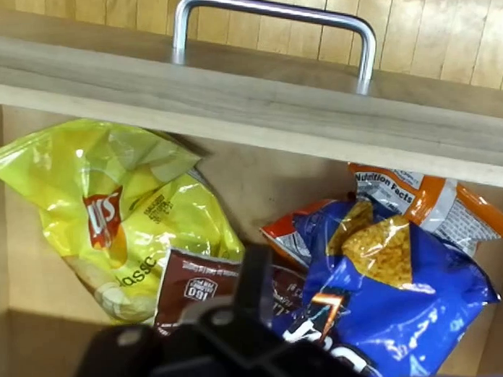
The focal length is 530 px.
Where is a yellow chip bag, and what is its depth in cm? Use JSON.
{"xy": [102, 174], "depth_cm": 30.3}
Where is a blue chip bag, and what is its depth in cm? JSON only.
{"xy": [397, 291], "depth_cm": 26.6}
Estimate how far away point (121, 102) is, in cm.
22.4
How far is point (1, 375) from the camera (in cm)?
37.8
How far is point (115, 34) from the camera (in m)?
0.301
